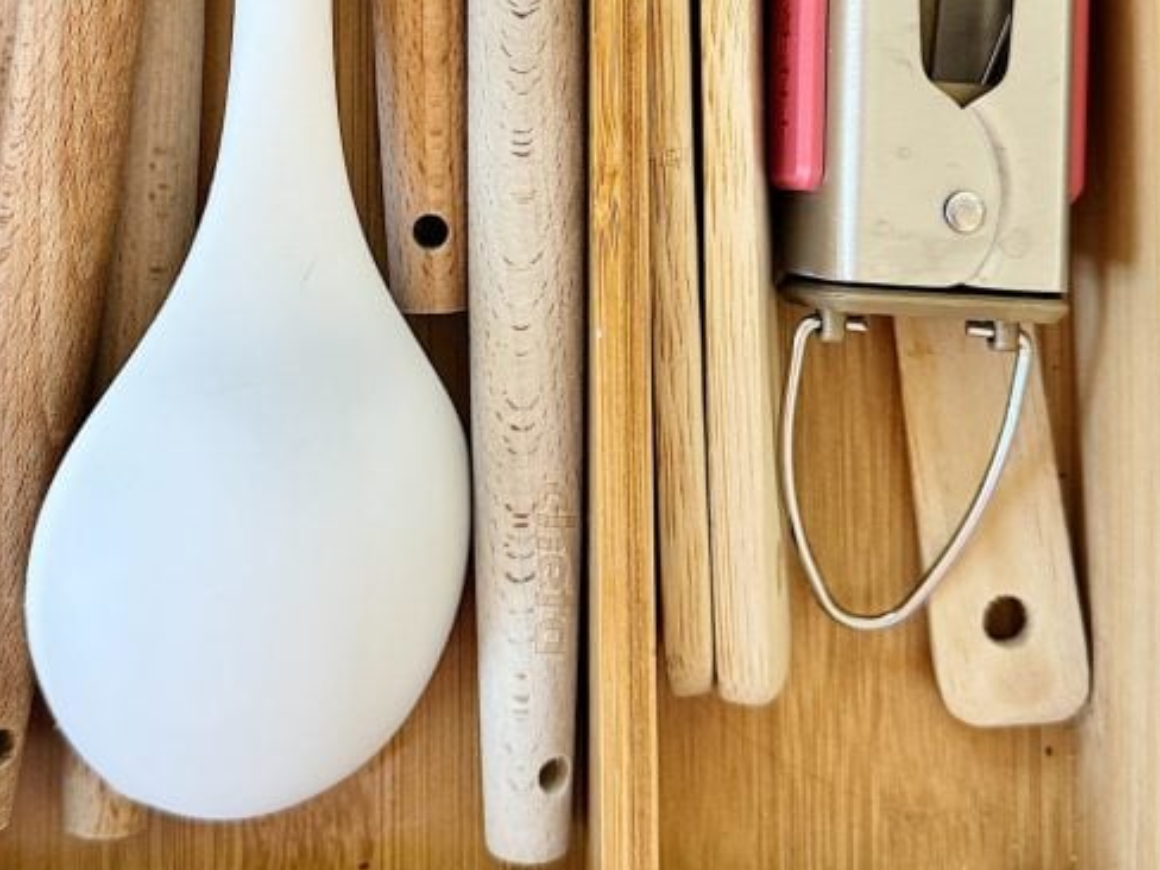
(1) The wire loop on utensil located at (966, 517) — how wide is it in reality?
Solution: Approximately 3.4 centimetres.
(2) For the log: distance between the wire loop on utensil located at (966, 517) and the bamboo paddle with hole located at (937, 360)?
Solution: Approximately 2.6 centimetres.
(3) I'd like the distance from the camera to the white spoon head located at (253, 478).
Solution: Approximately 41.8 centimetres.
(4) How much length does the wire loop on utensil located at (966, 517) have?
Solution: Approximately 5.1 centimetres.
